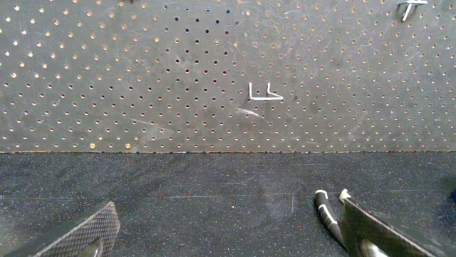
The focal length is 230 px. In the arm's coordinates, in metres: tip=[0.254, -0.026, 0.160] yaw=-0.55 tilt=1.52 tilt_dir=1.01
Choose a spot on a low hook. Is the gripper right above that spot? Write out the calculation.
Low hook: at (263, 98)
Where the gripper would land: below the picture
Offset right in the picture ≈ 0.058 m
Offset up in the picture ≈ 0.256 m
Picture right, in the arm's axes = (cos(yaw), sin(yaw)) = (cos(-0.55), sin(-0.55)) = (0.853, -0.523)
Picture up, in the arm's axes = (-sin(yaw), cos(yaw)) = (0.523, 0.853)
Move = offset right · picture right + offset up · picture up = 0.058 · (0.853, -0.523) + 0.256 · (0.523, 0.853) = (0.183, 0.188) m
New position = tip + move = (0.254, -0.026) + (0.183, 0.188) = (0.437, 0.162) m
Length of the move = √(0.183² + 0.188²) = 0.262 m
Lined up (within 0.02 m)? 0.262 ≥ 0.02, so no
